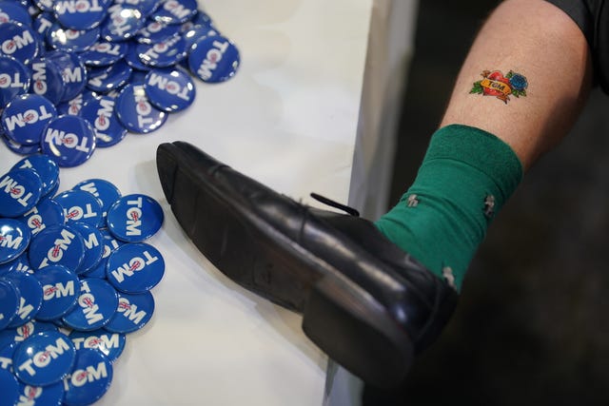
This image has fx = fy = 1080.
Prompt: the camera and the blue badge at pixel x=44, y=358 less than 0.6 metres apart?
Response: no

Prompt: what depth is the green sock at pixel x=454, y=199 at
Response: 0.937 metres

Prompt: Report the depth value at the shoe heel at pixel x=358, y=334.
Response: 0.851 metres

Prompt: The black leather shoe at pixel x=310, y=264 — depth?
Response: 0.865 metres

